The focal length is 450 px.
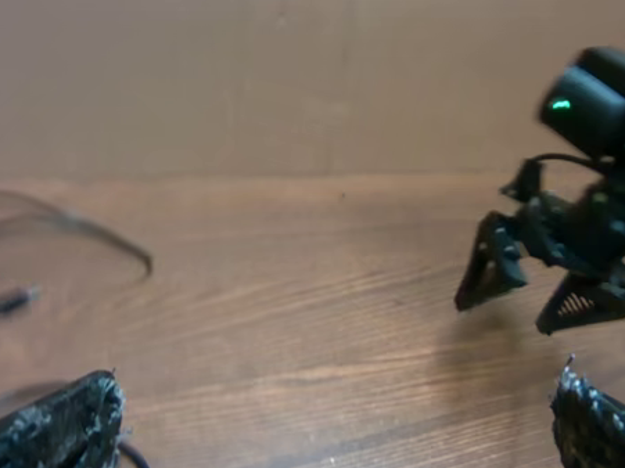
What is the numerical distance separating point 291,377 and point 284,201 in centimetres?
30.6

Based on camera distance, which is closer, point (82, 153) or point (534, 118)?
point (82, 153)

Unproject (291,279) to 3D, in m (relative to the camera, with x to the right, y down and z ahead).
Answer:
(-0.022, 0.050, 0.498)

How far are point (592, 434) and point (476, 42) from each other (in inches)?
28.83

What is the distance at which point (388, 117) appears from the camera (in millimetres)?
716

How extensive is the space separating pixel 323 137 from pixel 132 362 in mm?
441

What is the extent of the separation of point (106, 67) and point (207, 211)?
8.22 inches

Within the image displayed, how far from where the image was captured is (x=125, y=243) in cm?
51.4

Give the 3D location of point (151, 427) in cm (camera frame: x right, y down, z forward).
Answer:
(-11.7, 14.1, 33.3)

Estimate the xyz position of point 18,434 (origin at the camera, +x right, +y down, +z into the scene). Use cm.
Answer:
(-4.4, 3.0, 6.9)

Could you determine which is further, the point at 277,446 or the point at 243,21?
the point at 243,21

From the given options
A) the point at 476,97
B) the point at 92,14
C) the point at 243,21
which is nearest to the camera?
the point at 92,14

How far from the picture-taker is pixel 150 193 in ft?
2.001

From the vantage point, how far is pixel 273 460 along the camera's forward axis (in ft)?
1.058

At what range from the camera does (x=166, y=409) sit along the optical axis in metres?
0.348

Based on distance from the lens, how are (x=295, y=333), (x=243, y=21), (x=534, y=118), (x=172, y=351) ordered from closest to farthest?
(x=172, y=351), (x=295, y=333), (x=243, y=21), (x=534, y=118)

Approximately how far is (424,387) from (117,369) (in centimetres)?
26.0

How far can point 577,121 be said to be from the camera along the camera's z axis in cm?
31.9

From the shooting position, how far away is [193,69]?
593 millimetres

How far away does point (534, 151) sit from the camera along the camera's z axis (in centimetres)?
85.4

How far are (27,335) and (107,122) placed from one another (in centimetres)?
30.7

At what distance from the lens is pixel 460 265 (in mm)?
562

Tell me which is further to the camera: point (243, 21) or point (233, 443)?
point (243, 21)
